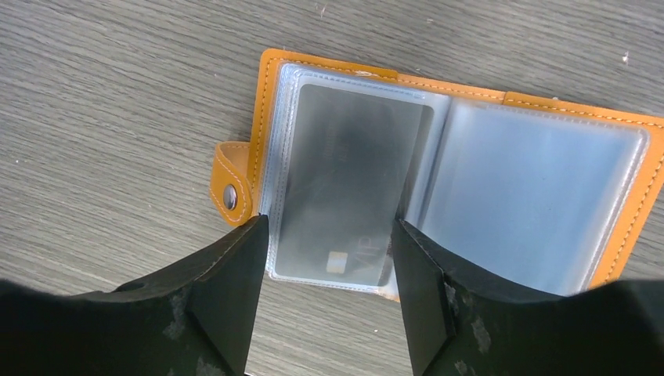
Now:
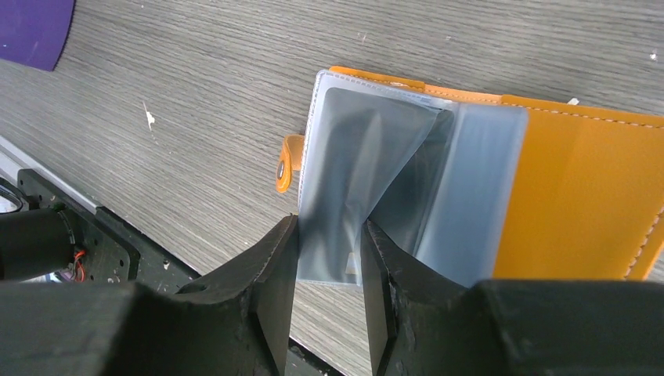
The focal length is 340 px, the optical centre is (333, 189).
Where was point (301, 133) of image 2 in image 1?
[242, 134]
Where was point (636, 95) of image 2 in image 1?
[608, 97]
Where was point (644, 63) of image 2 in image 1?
[617, 65]
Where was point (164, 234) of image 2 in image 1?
[24, 277]
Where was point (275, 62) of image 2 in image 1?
[191, 33]
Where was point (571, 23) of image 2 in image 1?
[558, 17]
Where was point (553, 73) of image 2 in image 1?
[537, 69]
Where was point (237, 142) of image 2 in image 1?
[139, 144]
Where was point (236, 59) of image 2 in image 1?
[124, 25]
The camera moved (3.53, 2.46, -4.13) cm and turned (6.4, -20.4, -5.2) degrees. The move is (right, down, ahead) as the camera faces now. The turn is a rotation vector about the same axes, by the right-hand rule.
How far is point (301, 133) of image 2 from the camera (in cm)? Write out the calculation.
In image 1: (242, 134)
Lens distortion: small
Without the rotation = (242, 134) rotated by (-6.4, 20.4, 5.2) degrees = (369, 171)
Parallax in x = 369 - 301 = 68 px
Pixels from centre = 369 - 333 = 36 px
Depth = (focal length × move right - pixels from centre × move ahead) / parallax = (340 × 3.53 - 36 × (-4.13)) / 68 = (1200.2 - (-148.68)) / 68 = 1348.88 / 68 = 19.8 cm
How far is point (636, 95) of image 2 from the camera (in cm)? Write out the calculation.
In image 1: (608, 97)
Lens distortion: small
Without the rotation = (608, 97) rotated by (-6.4, 20.4, 5.2) degrees = (903, 145)
Parallax in x = 903 - 636 = 267 px
Pixels from centre = 903 - 333 = 570 px
Depth = (focal length × move right - pixels from centre × move ahead) / parallax = (340 × 3.53 - 570 × (-4.13)) / 267 = (1200.2 - (-2354.1)) / 267 = 3554.3 / 267 = 13.3 cm
